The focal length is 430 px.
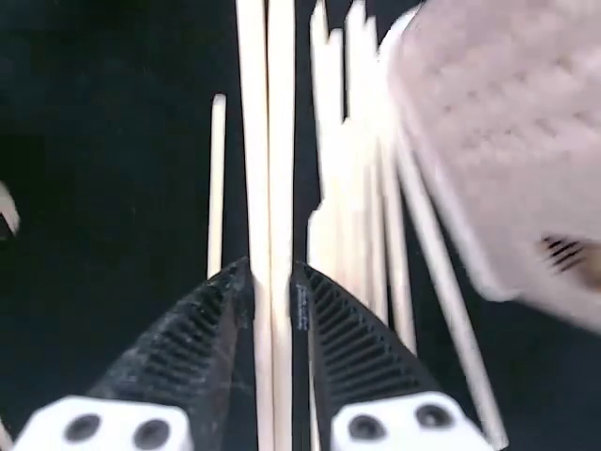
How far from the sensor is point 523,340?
215 millimetres

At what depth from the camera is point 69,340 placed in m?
0.193

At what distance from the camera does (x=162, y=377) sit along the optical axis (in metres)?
0.086

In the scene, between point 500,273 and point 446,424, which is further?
point 500,273

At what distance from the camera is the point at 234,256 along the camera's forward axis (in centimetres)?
19.9

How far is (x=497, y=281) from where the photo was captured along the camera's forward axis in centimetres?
20.8

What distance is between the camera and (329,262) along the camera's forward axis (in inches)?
7.97

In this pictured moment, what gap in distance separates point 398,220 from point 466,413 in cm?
10.4

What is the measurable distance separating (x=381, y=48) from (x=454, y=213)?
8.5cm

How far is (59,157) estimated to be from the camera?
7.42 inches

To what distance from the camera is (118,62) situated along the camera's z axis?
0.188 m

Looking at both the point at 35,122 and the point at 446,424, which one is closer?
the point at 446,424

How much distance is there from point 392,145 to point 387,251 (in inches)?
2.00

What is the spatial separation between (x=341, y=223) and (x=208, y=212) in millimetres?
63

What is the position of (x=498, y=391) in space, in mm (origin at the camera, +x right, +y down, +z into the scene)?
(102, 86, 215)

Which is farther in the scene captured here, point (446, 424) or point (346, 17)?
point (346, 17)

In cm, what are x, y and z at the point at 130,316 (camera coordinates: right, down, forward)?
(-7.5, 4.4, 19.6)

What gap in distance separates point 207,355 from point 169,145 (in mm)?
124

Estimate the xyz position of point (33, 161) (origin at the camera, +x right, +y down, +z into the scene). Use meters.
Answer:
(-0.115, -0.025, 0.187)

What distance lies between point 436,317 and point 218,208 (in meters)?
0.118

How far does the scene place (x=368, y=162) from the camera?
0.662 feet
